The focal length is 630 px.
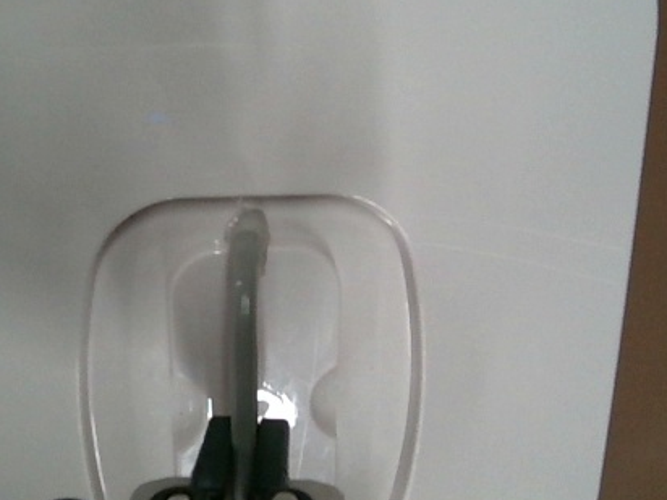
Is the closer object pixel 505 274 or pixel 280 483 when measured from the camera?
pixel 280 483

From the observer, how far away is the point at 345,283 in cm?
20.1

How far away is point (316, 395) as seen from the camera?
0.666 ft

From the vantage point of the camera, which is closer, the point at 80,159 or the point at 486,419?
the point at 80,159

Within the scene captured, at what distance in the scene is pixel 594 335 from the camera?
219 mm

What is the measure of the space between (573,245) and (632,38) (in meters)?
0.066

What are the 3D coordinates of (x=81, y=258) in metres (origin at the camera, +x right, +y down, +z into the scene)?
(-0.077, 0.002, 0.186)

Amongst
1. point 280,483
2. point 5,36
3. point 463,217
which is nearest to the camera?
point 280,483

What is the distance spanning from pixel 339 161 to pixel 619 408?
1.415 ft

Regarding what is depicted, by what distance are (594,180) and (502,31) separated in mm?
57

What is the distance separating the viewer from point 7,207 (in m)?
0.180

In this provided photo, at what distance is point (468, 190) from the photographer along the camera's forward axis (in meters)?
0.202

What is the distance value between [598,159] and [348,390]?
0.109 meters

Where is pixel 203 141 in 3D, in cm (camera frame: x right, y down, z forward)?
(-3.8, -3.2, 18.0)

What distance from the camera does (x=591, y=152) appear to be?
204mm

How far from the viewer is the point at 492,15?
0.187 meters

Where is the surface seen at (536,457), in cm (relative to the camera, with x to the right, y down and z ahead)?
(7.2, 7.3, 22.8)

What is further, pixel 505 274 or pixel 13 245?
pixel 505 274

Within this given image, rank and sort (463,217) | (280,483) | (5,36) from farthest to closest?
1. (463,217)
2. (5,36)
3. (280,483)

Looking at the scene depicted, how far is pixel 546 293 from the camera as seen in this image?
0.702 feet

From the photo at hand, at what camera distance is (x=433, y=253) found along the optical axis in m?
0.204

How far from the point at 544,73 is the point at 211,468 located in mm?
149

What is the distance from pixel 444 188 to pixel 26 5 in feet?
0.438
